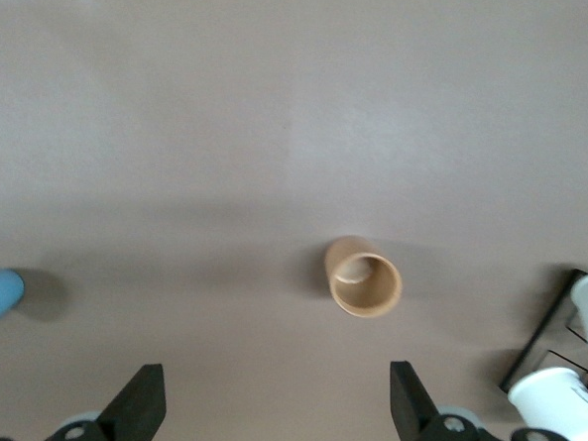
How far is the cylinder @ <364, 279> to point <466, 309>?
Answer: roughly 18.4 cm
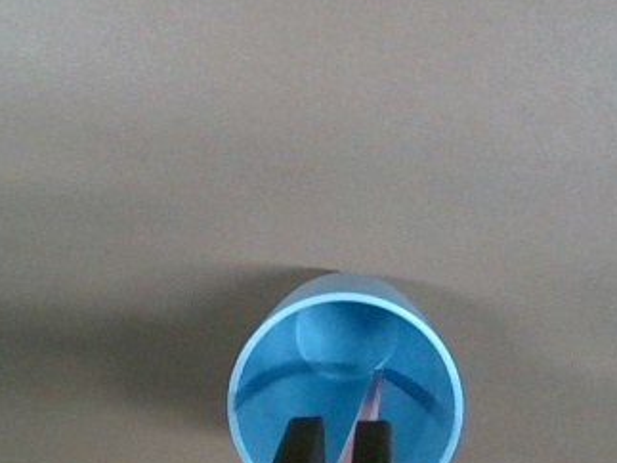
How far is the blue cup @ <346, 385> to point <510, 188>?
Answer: roughly 11.6 cm
